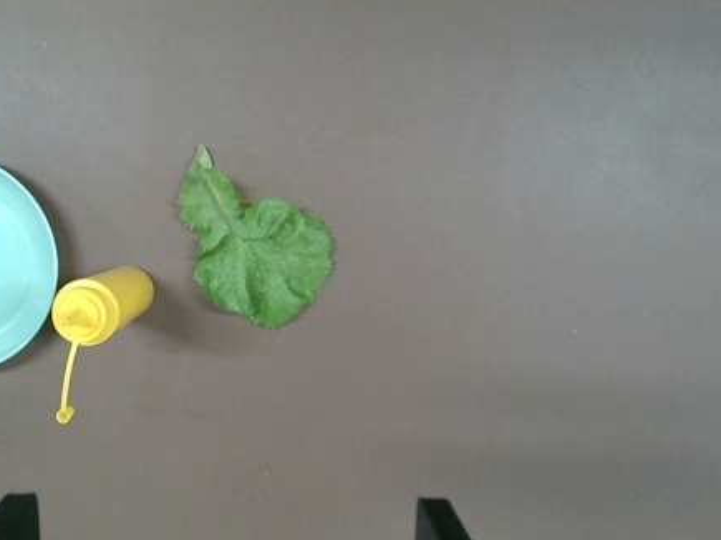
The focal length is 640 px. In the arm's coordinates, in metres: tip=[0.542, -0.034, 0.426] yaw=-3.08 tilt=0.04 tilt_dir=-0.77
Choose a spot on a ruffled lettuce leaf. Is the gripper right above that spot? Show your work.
Ruffled lettuce leaf: pixel (257, 254)
Spot straight below the gripper: (272, 305)
Offset right in the picture ≈ -0.012 m
Offset up in the picture ≈ 0.047 m
Picture right, in the arm's axes = (cos(yaw), sin(yaw)) = (cos(-3.08), sin(-3.08)) = (-0.998, -0.062)
Picture up, in the arm's axes = (-sin(yaw), cos(yaw)) = (0.062, -0.998)
Move = offset right × picture right + offset up × picture up = -0.012 × (-0.998, -0.062) + 0.047 × (0.062, -0.998) = (0.015, -0.046) m
New position = tip + move = (0.542, -0.034) + (0.015, -0.046) = (0.557, -0.080) m
Distance to move = √(0.015² + (-0.046)²) = 0.048 m
Lined up (within 0.02 m)? 0.048 ≥ 0.02, so no
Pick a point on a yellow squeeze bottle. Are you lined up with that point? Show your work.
Yellow squeeze bottle: pixel (101, 307)
Spot straight below the gripper: (272, 305)
Offset right in the picture ≈ -0.114 m
Offset up in the picture ≈ 0.018 m
Picture right, in the arm's axes = (cos(yaw), sin(yaw)) = (cos(-3.08), sin(-3.08)) = (-0.998, -0.062)
Picture up, in the arm's axes = (-sin(yaw), cos(yaw)) = (0.062, -0.998)
Move = offset right × picture right + offset up × picture up = -0.114 × (-0.998, -0.062) + 0.018 × (0.062, -0.998) = (0.115, -0.011) m
New position = tip + move = (0.542, -0.034) + (0.115, -0.011) = (0.657, -0.045) m
Distance to move = √(0.115² + (-0.011)²) = 0.116 m
Lined up (within 0.02 m)? 0.116 ≥ 0.02, so no
